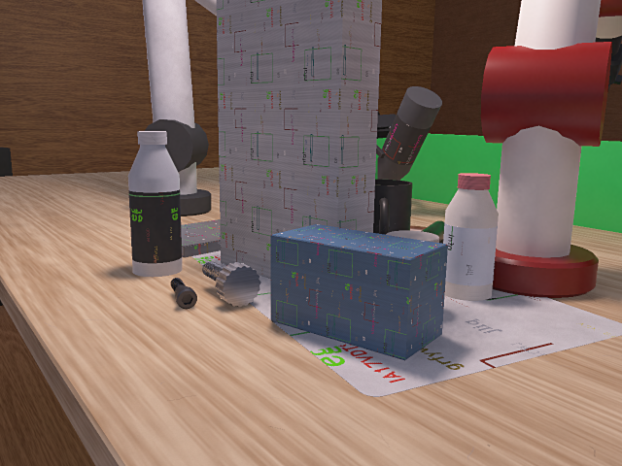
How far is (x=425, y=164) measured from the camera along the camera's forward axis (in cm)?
119.6

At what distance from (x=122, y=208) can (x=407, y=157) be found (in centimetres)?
52.9

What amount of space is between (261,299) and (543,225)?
0.951 feet

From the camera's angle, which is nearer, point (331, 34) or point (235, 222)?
point (331, 34)

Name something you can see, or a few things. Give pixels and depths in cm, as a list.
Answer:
- bottle (155, 209): 58.7 cm
- box (359, 287): 41.5 cm
- bolt (184, 294): 49.8 cm

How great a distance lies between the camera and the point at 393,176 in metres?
0.963

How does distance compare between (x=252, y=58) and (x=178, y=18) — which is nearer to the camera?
(x=252, y=58)

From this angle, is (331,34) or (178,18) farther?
(178,18)

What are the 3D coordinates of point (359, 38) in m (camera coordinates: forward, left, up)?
(0.503, -0.043, 0.175)

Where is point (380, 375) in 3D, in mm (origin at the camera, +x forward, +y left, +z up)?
(378, -47, -96)

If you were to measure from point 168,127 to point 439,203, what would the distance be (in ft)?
1.867

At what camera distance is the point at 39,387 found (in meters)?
1.614

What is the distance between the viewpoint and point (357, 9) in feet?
1.625

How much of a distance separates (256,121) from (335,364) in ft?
0.954

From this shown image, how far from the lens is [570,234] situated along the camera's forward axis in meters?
0.573

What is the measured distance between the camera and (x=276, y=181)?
0.572 meters

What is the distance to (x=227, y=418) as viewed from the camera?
12.63 inches

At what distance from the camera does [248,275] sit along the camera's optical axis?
0.508m
